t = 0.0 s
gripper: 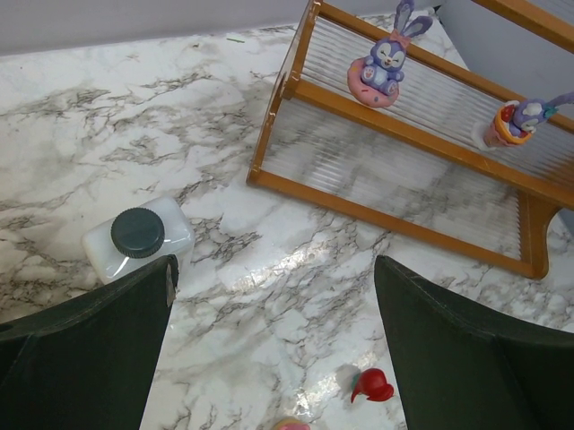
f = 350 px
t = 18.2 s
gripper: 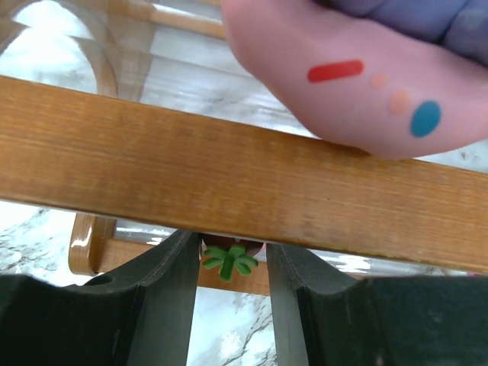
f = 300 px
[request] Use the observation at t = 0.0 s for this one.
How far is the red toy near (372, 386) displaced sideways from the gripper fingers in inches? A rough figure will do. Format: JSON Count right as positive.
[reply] {"right_in": 4}
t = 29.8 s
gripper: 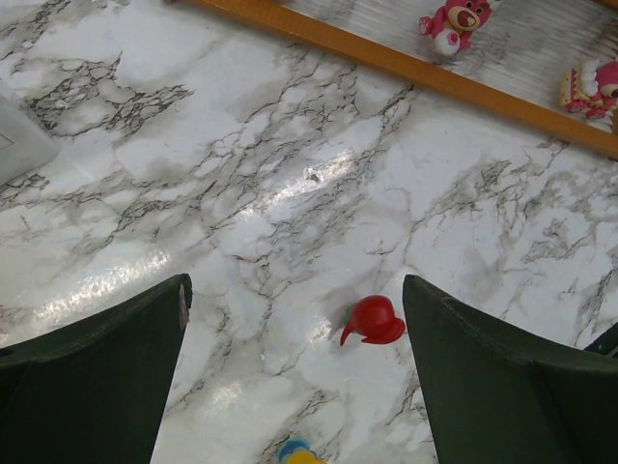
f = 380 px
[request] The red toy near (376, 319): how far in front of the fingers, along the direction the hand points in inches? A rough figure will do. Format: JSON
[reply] {"value_in": 2}
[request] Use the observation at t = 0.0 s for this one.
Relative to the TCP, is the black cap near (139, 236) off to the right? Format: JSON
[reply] {"value": false}
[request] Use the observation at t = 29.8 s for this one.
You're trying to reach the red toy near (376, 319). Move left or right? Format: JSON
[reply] {"value": "right"}
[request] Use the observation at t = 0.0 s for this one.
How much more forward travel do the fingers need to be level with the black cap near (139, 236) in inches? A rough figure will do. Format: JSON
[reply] {"value_in": 3}
